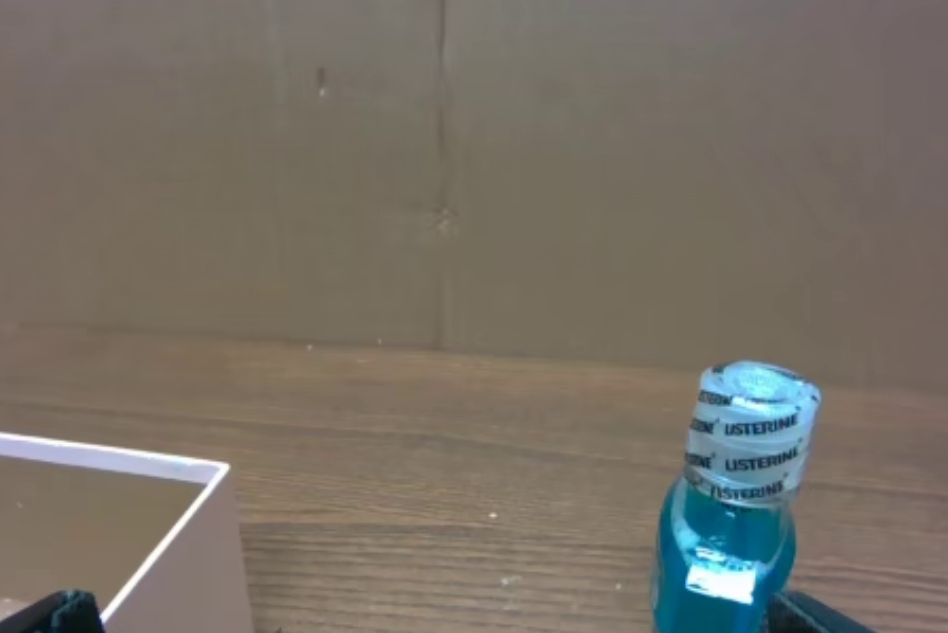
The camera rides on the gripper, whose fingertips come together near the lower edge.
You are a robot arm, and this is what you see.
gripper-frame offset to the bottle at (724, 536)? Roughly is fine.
right 9 centimeters; down 5 centimeters; forward 9 centimeters

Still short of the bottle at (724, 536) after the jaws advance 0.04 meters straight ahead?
yes

